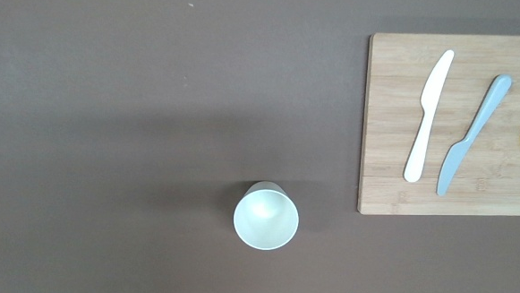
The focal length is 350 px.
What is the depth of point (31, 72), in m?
0.44
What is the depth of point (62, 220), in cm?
49.0
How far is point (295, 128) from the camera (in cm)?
46.8
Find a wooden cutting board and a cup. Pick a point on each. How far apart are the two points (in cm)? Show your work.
Wooden cutting board: pixel (498, 181), depth ≈ 47.6 cm
Cup: pixel (266, 219), depth ≈ 47.8 cm
Offset across the image ≈ 32.7 cm
Depth offset = 47.8 - 47.6 = 0.2 cm
Straight-line distance = √(offset across the image² + depth offset²) = √(32.7² + 0.2²) = 32.7 cm
